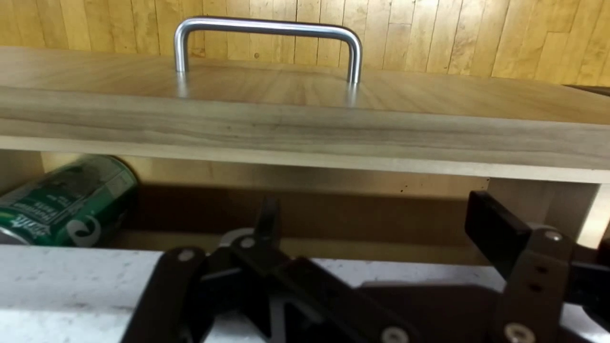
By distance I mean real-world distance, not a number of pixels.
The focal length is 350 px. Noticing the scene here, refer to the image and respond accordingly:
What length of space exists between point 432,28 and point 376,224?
0.774 m

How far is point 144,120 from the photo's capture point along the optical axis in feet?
0.446

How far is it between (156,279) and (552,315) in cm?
9.8

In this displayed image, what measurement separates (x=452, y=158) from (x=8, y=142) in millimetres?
182

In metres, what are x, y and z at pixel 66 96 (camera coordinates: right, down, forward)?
(-0.092, -0.029, 0.134)

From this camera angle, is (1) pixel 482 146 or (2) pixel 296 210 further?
(2) pixel 296 210

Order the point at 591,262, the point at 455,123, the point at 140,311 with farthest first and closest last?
1. the point at 455,123
2. the point at 591,262
3. the point at 140,311

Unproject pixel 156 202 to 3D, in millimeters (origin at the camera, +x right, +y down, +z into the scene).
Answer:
(-113, 23, 261)

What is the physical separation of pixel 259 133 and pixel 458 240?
203 millimetres

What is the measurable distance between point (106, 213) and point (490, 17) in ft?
3.147

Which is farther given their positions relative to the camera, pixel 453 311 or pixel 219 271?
pixel 219 271

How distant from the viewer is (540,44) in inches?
34.94

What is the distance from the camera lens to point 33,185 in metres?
0.194

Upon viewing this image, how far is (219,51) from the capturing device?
89.5 cm

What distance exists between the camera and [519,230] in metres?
0.125

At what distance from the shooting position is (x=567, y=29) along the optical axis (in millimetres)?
873

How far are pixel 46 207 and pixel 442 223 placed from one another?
0.254 m

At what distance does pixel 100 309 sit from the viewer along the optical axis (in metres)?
0.117

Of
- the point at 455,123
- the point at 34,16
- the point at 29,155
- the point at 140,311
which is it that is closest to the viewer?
the point at 140,311

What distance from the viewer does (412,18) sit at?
0.868m

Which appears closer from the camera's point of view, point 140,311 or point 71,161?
point 140,311

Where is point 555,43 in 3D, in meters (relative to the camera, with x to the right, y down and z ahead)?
(0.629, -0.325, 0.885)

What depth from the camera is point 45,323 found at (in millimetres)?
116
